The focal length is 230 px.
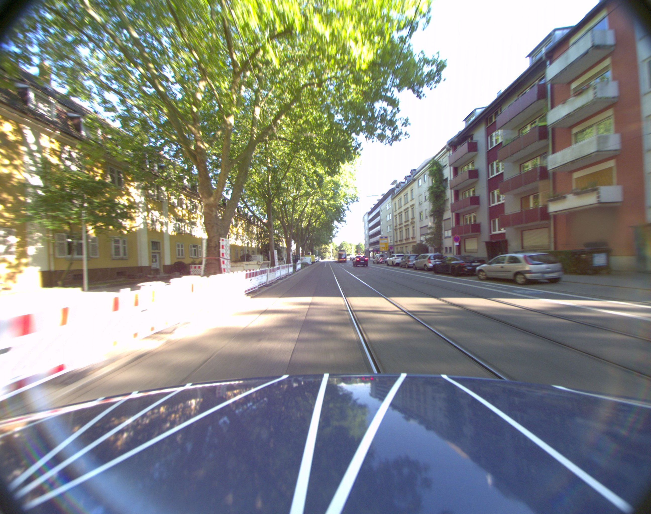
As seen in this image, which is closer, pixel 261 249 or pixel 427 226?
pixel 427 226

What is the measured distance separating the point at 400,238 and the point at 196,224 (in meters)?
37.9

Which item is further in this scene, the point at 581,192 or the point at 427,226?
the point at 427,226

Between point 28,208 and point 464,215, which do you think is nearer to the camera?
point 28,208

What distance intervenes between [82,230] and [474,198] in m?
32.0

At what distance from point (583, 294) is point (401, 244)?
4002cm

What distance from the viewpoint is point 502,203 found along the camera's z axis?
69.0 ft

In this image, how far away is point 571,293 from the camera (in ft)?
28.4

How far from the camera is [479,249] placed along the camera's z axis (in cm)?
2412

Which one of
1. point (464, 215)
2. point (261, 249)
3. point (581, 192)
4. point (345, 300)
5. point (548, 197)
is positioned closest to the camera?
point (345, 300)

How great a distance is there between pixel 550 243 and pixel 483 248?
23.5 ft

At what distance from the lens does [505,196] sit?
19.2 m

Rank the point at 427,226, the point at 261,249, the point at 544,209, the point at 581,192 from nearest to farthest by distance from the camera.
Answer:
1. the point at 581,192
2. the point at 544,209
3. the point at 427,226
4. the point at 261,249

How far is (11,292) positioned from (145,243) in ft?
31.3

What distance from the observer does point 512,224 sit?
18.2 metres

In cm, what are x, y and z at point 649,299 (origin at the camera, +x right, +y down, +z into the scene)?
(1014, 126, 719)

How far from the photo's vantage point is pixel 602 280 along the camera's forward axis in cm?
1071

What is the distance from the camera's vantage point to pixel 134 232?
20.4 m

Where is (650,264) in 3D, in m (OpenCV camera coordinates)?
(15.76, 0.23, 11.13)

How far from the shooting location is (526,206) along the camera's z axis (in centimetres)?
1841

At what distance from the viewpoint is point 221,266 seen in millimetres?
11514

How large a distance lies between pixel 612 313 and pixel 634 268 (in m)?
10.00

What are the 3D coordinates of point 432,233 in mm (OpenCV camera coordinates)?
(14356, -3491, 30938)
